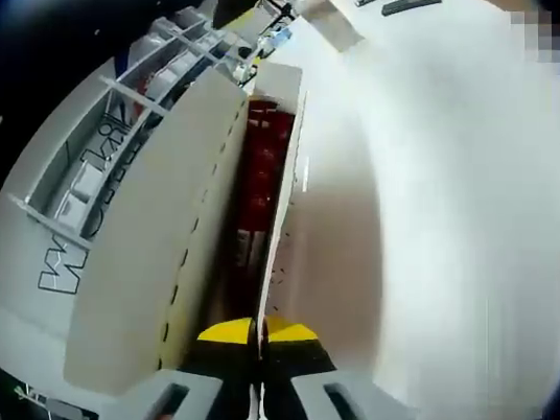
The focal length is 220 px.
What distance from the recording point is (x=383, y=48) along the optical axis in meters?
0.271

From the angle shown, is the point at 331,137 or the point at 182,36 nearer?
the point at 331,137

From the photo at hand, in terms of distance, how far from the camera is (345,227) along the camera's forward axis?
20.1 cm

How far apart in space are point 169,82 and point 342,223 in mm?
2690

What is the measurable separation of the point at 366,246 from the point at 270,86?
0.164 m

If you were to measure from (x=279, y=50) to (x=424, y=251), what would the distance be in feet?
3.369

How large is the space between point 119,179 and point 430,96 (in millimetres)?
2576

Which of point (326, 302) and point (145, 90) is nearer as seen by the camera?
point (326, 302)

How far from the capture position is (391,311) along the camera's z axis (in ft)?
0.436

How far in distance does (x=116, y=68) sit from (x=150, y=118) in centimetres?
126.0

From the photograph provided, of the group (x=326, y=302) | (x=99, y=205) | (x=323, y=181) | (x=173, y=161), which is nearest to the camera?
(x=173, y=161)

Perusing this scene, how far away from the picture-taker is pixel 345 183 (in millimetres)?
224

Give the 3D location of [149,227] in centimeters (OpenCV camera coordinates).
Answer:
(-6.5, 0.8, 9.7)

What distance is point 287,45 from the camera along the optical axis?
76.4cm

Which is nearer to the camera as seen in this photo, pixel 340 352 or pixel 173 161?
pixel 173 161

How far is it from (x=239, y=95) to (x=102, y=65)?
3.530 m

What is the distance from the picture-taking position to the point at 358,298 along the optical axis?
6.19 inches

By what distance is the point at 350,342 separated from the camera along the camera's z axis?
142 mm

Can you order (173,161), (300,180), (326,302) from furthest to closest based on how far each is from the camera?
(300,180) > (326,302) > (173,161)

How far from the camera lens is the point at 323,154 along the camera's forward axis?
0.894 feet

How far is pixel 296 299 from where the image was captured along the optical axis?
7.91 inches

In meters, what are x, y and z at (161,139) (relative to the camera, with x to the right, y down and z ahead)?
(-0.069, -0.042, 0.112)

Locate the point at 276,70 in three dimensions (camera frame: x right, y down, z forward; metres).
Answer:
(-0.001, -0.130, 0.177)
